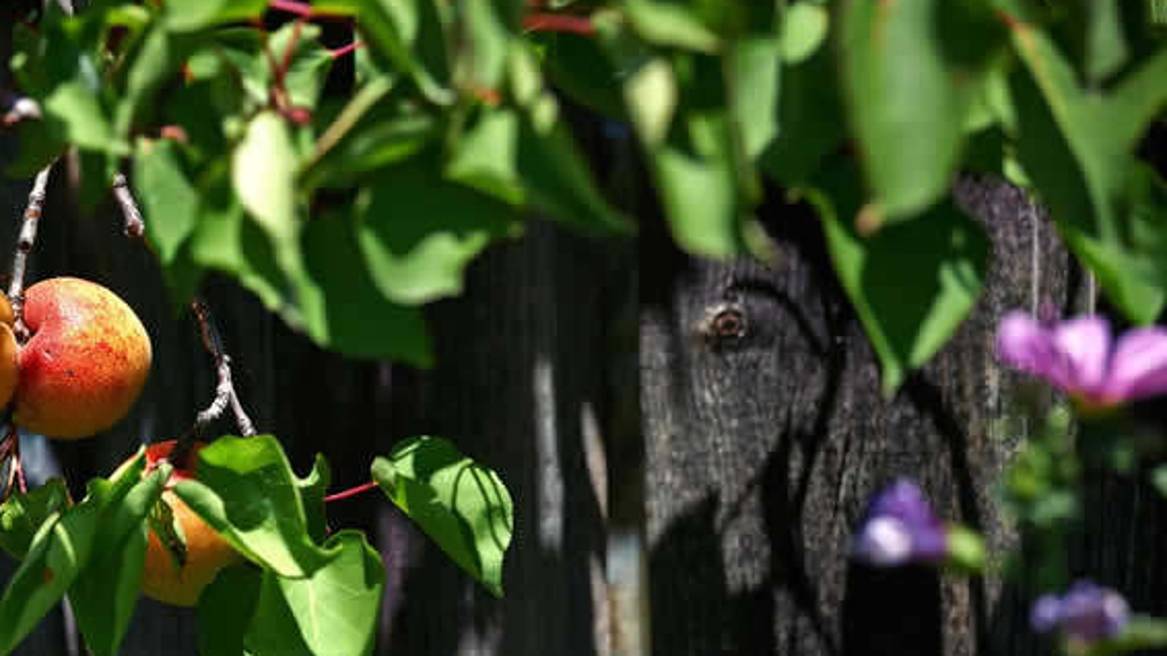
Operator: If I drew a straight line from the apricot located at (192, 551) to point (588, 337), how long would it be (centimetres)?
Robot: My estimate is 26.6cm.
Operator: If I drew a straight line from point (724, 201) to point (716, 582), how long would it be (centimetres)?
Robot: My estimate is 35.7cm.
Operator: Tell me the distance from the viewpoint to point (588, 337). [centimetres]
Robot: Somewhere near 94.9cm.
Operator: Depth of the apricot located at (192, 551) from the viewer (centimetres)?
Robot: Looks like 73.2cm.
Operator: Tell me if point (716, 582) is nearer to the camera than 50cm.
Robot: no
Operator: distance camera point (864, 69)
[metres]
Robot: The camera is 0.557m from point (864, 69).
